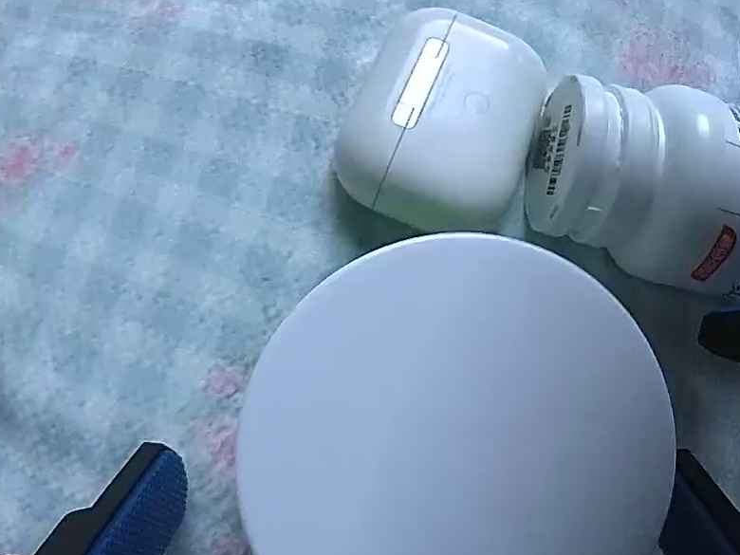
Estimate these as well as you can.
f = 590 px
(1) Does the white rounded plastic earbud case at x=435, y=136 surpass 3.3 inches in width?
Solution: no
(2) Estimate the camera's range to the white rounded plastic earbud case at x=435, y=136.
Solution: 5.0 inches
